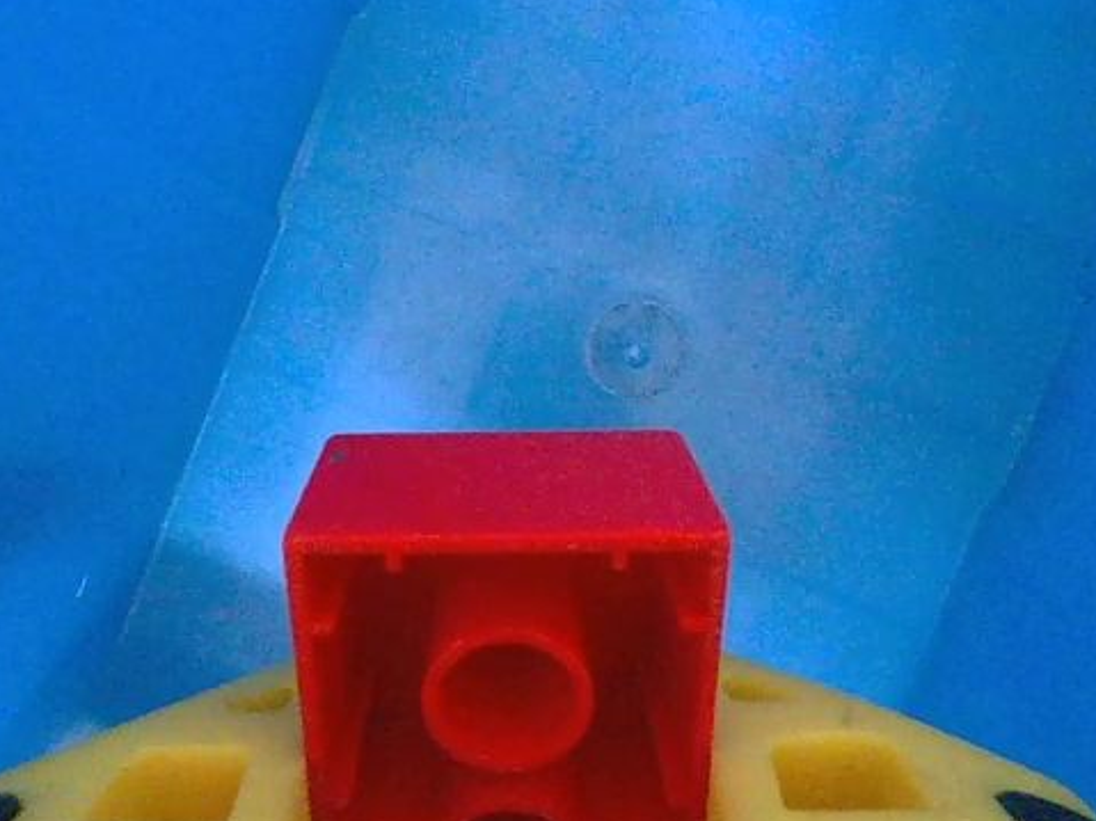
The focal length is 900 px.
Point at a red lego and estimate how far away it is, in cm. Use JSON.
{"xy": [506, 598], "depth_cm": 6.2}
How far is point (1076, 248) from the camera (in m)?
0.14
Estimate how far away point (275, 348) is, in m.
0.15
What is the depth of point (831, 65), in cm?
14.7
